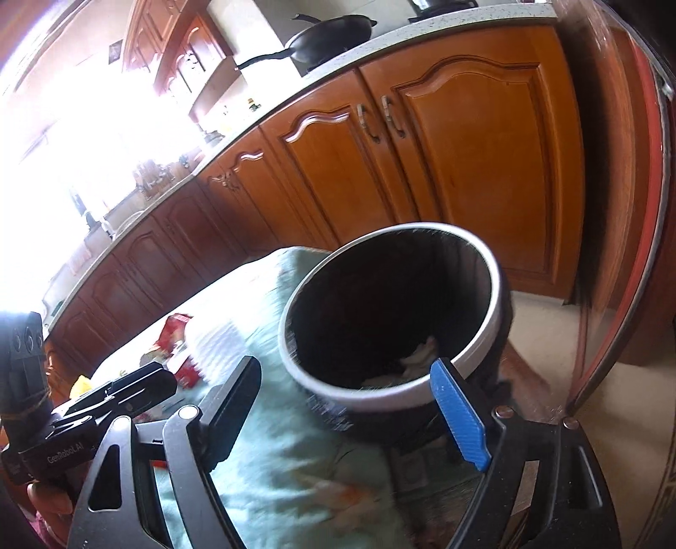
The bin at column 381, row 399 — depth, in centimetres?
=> 14.6 centimetres
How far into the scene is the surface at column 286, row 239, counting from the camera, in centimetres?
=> 119.5 centimetres
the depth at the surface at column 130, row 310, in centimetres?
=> 116.6 centimetres
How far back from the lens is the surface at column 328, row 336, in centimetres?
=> 27.0 centimetres
